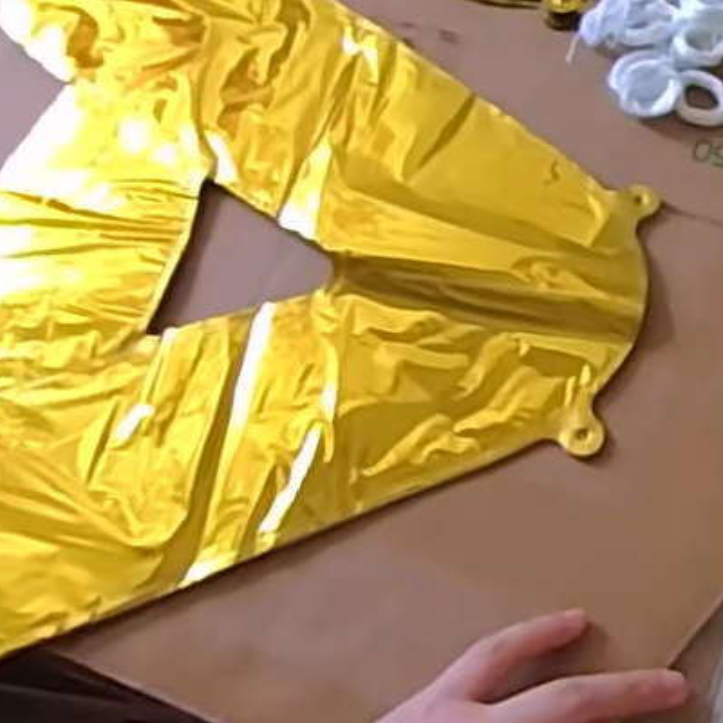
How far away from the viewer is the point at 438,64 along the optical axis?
0.506 metres

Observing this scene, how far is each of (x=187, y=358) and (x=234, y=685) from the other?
13.0 cm

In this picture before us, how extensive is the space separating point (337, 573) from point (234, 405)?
0.261ft

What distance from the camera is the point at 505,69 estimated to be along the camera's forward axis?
501mm

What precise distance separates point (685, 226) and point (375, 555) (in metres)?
0.183

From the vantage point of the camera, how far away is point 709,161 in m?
0.457

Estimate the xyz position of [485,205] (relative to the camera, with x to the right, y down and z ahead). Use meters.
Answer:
(0.053, -0.066, 0.462)

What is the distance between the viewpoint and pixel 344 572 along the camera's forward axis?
0.419 metres

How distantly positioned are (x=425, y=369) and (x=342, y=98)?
14.3 cm

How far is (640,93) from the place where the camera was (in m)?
0.465

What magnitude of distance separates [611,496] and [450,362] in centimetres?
8.3

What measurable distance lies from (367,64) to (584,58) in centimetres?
10.0

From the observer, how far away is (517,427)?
42.2 cm

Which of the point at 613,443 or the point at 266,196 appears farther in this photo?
the point at 266,196

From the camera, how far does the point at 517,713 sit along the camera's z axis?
35.4 centimetres

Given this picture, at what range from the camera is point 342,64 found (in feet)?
1.691

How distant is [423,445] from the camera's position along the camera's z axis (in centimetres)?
42.8

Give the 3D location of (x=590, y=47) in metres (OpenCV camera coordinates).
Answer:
(0.104, -0.144, 0.490)

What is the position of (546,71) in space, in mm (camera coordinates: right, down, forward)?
(85, -133, 495)
